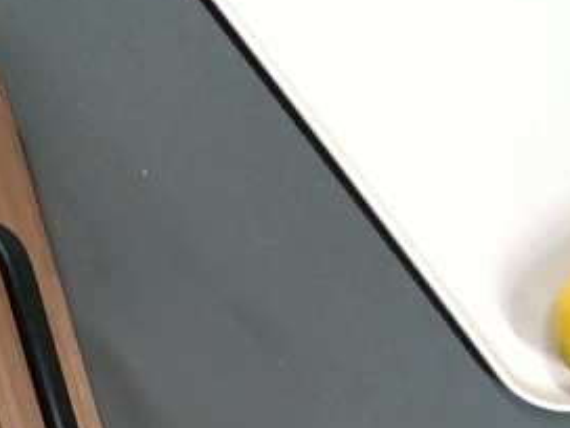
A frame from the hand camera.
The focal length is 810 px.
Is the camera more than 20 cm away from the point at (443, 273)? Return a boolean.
True

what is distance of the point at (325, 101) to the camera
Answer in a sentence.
It's roughly 36.9 cm from the lens.

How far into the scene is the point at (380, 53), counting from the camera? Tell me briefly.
36.7 cm or so.

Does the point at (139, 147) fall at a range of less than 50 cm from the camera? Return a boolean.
True

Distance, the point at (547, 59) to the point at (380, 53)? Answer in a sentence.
The distance is about 6.8 cm.

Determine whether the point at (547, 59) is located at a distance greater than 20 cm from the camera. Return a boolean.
True

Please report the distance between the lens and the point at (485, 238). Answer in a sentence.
That's 36.8 cm.

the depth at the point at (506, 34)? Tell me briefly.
36.5 cm or so.

